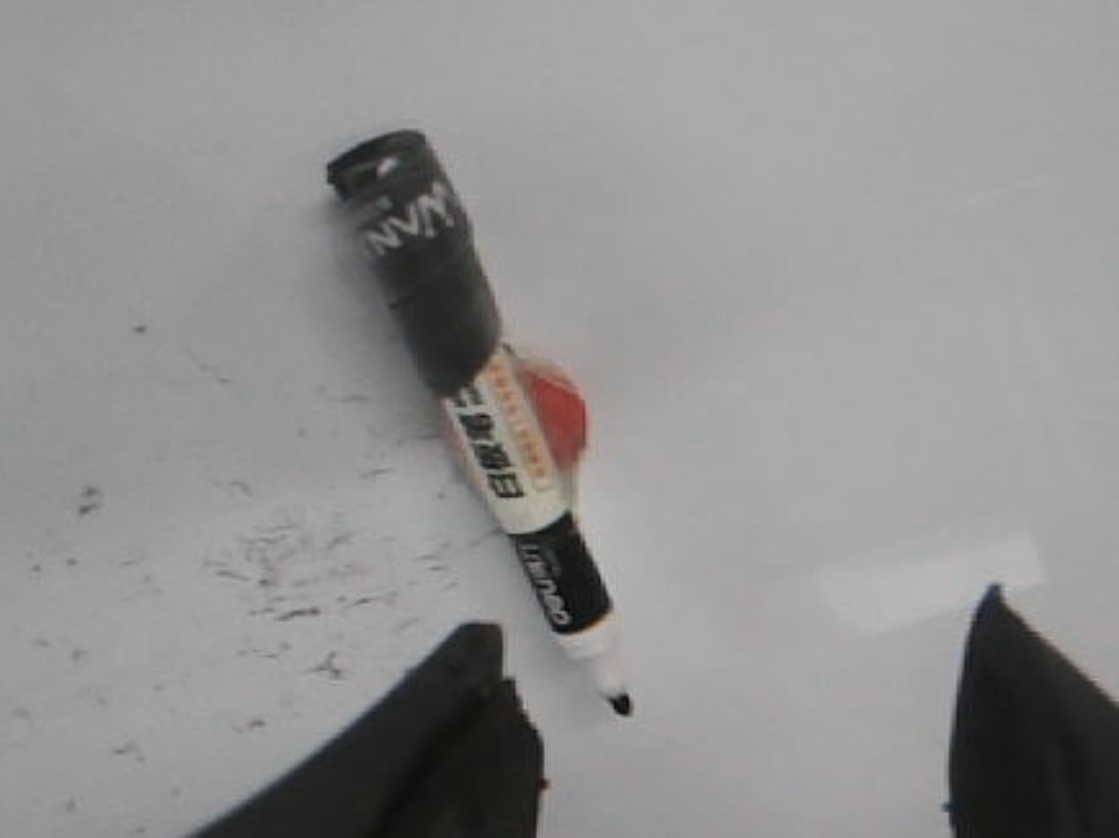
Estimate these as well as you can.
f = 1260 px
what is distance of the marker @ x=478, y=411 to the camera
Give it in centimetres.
Approximately 25.1 centimetres.
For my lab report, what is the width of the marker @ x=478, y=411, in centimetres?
Probably around 1.8 centimetres.
